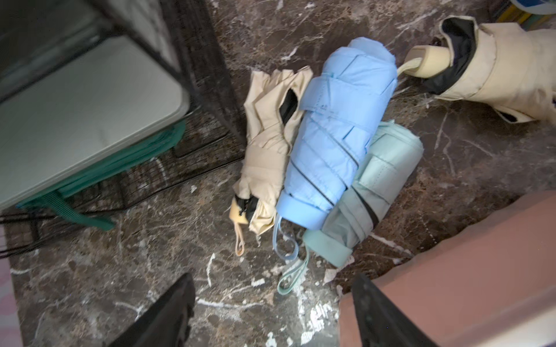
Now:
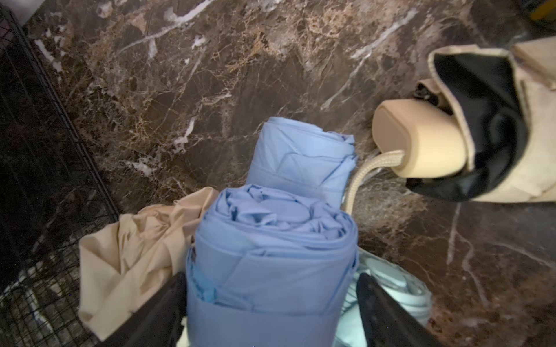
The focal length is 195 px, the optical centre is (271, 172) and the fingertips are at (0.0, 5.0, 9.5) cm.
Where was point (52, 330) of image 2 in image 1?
[162, 168]
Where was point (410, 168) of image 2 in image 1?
[423, 66]
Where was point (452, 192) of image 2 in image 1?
[441, 79]
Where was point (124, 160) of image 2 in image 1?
[245, 64]
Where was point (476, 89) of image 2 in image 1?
[458, 32]
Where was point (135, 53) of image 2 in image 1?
[268, 5]
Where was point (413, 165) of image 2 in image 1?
[424, 64]
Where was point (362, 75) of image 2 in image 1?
[401, 38]
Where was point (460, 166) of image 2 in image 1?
[447, 65]
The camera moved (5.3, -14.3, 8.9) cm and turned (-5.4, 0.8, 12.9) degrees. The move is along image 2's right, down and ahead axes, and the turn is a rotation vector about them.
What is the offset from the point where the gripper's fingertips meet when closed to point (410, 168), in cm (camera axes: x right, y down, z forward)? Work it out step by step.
In image 1: (423, 66)
Lens distortion: small
Without the rotation = (423, 66) rotated by (5.4, -0.8, -12.9) degrees = (398, 9)
Shift in y = 9 - 168 = -159 px
Pixels from centre = 9 - 172 = -163 px
Depth = (focal length * move down - pixels from centre * move ahead) / shift = (195 * (-14.3) - (-163) * 8.9) / (-159) = (-2788.5 - (-1450.7)) / (-159) = -1337.8 / (-159) = 8.4 cm
Right of the camera = (x - centre x) * depth / focal length = (410 - 271) * 8.4 / 195 = 6.0 cm
Down from the camera = (y - centre y) * depth / focal length = (168 - 172) * 8.4 / 195 = -0.2 cm
Offset = (right, down, depth) - fingertips = (6.0, -0.2, 8.4) - (0.0, 5.0, 9.5) = (6.0, -5.2, -1.1) cm
Is that point where the fingertips would close? no
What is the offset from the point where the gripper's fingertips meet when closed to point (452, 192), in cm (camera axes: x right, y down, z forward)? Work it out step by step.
In image 1: (441, 79)
Lens distortion: small
Without the rotation = (441, 79) rotated by (5.4, -0.8, -12.9) degrees = (418, 19)
Shift in y = 19 - 192 = -173 px
Pixels from centre = 19 - 172 = -153 px
Depth = (focal length * move down - pixels from centre * move ahead) / shift = (195 * (-14.3) - (-153) * 8.9) / (-173) = (-2788.5 - (-1361.7)) / (-173) = -1426.8 / (-173) = 8.2 cm
Right of the camera = (x - centre x) * depth / focal length = (452 - 271) * 8.2 / 195 = 7.6 cm
Down from the camera = (y - centre y) * depth / focal length = (192 - 172) * 8.2 / 195 = 0.8 cm
Offset = (right, down, depth) - fingertips = (7.6, 0.8, 8.2) - (0.0, 5.0, 9.5) = (7.6, -4.2, -1.3) cm
Is that point where the fingertips would close? no
